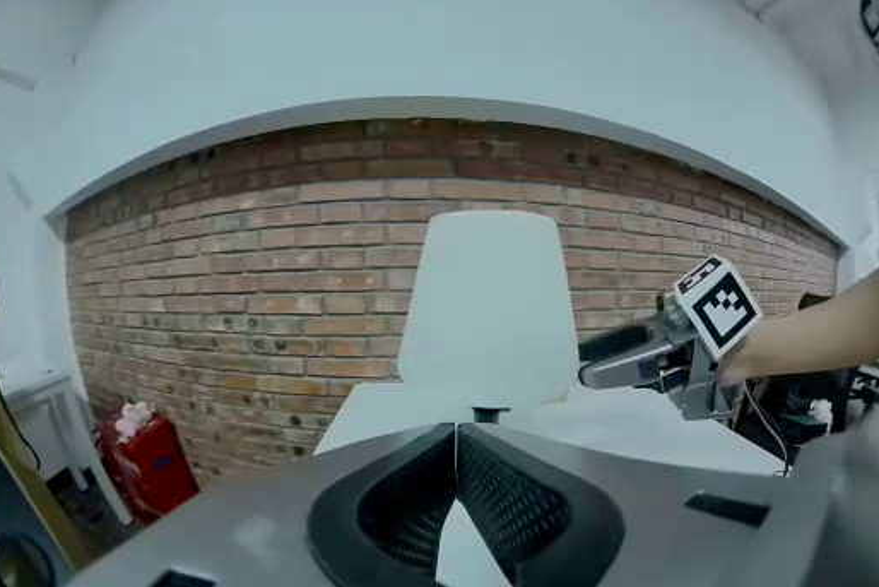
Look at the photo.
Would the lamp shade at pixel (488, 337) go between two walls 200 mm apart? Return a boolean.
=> true
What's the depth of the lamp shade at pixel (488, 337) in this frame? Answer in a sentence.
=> It's roughly 211 mm from the lens.
